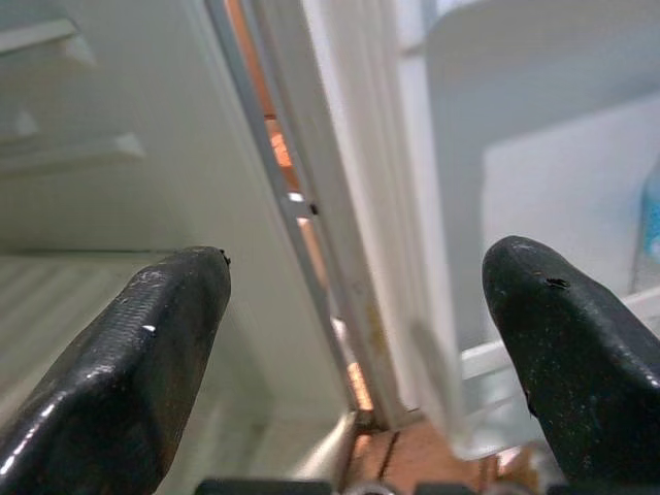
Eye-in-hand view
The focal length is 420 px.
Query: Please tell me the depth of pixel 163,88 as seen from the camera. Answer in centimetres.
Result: Approximately 24.8 centimetres.
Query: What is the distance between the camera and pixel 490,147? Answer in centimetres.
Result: Approximately 26.5 centimetres.
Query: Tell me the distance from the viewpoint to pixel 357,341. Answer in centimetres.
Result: Approximately 36.1 centimetres.
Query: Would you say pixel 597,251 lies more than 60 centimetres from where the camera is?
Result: No.
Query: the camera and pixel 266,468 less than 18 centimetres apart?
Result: No.
